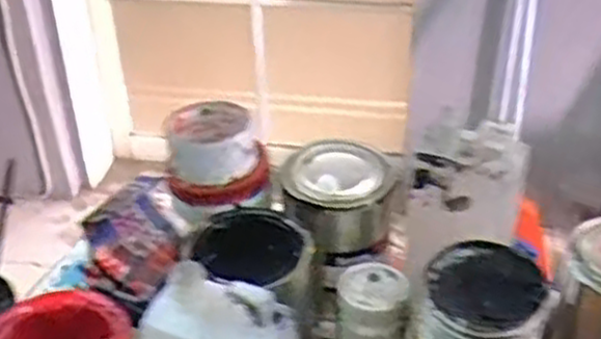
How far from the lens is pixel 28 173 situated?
2399 mm

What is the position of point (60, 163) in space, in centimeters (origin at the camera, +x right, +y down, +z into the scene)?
(-69.8, -1.6, 245.7)

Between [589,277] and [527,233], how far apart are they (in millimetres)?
1526

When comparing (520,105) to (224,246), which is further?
(520,105)

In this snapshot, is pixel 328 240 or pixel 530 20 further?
pixel 530 20

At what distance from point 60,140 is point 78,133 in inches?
2.46

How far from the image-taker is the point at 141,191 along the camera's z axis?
28.87 inches

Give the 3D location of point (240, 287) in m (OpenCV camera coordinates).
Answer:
(-0.040, 0.078, 0.551)

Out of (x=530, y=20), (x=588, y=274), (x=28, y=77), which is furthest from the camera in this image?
(x=28, y=77)

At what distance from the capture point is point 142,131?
2.571 m

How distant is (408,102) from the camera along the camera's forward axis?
2.291 meters

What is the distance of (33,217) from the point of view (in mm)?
2408

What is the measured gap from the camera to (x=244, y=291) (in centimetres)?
55.0

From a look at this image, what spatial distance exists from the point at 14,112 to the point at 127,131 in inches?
14.87

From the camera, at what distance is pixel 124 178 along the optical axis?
260.5 cm

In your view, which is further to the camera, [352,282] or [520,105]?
[520,105]

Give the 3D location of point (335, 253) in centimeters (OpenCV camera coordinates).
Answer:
(3.4, 8.0, 79.2)

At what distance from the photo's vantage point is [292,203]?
771 millimetres

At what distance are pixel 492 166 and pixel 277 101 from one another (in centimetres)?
178.6

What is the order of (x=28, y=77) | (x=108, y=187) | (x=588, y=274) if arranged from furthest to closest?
1. (x=108, y=187)
2. (x=28, y=77)
3. (x=588, y=274)

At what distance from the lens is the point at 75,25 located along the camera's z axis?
7.728ft

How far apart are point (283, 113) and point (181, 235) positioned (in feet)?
5.624

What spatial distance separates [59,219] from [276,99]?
2.350 ft
